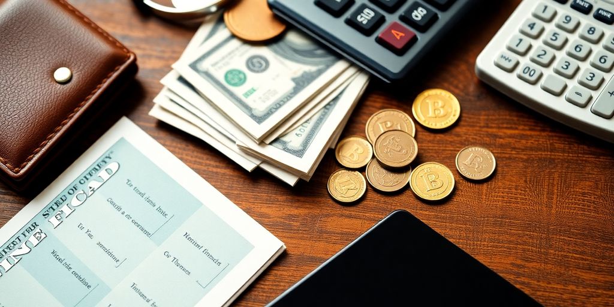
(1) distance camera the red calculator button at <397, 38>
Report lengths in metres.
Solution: About 0.387 metres
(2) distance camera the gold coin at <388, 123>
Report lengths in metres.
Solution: About 0.393 metres
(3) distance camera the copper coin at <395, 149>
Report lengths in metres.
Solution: About 0.383 metres
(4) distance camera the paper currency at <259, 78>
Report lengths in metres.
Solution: About 0.402 metres
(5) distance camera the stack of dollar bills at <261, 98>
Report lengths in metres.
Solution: About 0.396 metres
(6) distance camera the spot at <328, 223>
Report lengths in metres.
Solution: About 0.374 metres
